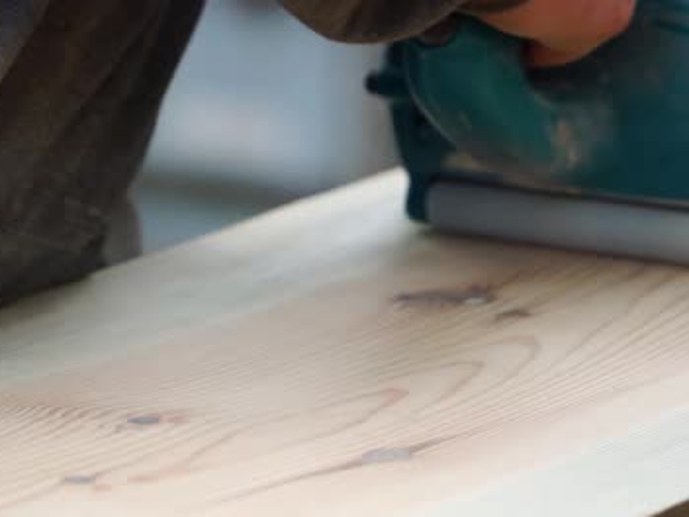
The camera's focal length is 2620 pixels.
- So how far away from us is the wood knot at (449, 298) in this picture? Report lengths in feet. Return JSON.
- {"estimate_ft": 4.2}
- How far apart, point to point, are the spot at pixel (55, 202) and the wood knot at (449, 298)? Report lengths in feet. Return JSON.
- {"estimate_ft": 0.7}
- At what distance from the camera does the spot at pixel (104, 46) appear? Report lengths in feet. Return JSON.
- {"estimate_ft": 4.1}
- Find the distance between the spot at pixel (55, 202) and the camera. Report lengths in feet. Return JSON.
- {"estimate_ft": 4.3}
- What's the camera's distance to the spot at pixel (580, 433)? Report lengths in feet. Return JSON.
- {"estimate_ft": 3.6}
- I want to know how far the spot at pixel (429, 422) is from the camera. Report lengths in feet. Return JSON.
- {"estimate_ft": 3.6}
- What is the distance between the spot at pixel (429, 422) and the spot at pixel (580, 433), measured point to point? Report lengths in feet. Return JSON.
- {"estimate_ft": 0.2}
